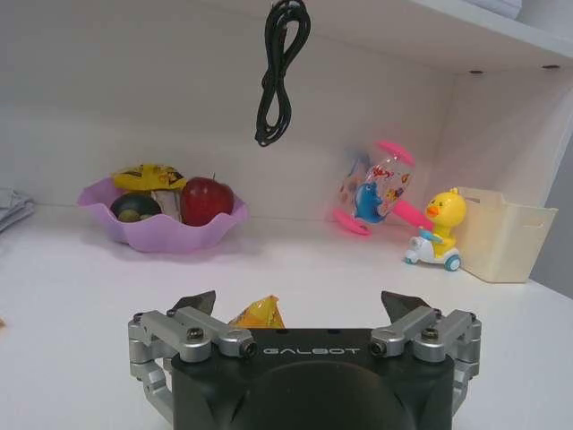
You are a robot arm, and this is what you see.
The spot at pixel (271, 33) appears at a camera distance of 12.2 inches.
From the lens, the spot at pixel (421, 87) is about 27.0 inches away.
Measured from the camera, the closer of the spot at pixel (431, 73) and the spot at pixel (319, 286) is the spot at pixel (319, 286).
